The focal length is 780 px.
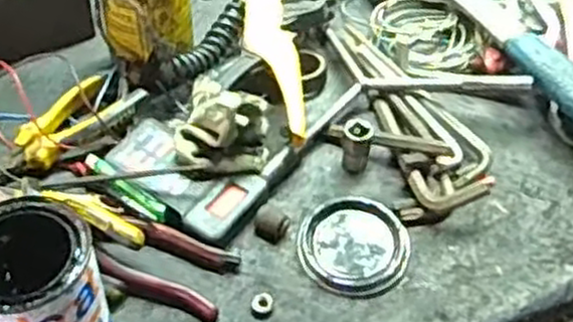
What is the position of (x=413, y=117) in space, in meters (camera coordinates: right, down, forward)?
(0.102, -0.036, 0.657)

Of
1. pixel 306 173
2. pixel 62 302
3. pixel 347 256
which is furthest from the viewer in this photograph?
pixel 306 173

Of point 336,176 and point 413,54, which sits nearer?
point 336,176

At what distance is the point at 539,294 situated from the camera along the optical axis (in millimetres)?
552

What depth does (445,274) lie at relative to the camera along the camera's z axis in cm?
56.5

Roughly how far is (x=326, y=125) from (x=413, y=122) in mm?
72

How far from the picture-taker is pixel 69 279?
433 millimetres

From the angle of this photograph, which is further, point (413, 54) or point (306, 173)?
point (413, 54)

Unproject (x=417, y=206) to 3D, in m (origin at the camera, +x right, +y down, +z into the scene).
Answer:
(0.095, 0.033, 0.598)

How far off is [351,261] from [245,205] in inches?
3.36

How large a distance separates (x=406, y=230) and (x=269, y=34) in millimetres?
201

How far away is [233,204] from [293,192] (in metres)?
0.055

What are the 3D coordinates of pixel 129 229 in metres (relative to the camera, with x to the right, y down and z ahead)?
(-0.110, 0.048, 0.538)

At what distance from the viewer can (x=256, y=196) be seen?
1.920ft

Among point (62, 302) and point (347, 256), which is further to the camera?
point (347, 256)

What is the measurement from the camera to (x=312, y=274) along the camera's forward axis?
0.557 meters

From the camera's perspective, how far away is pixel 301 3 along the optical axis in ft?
2.223

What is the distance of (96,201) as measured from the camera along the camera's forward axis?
1.907ft

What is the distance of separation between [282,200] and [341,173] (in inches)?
2.18

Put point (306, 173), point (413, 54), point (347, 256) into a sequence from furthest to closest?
point (413, 54) → point (306, 173) → point (347, 256)

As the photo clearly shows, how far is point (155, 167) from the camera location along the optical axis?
59.5cm

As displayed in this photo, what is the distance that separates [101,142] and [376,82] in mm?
235

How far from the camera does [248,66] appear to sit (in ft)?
2.117
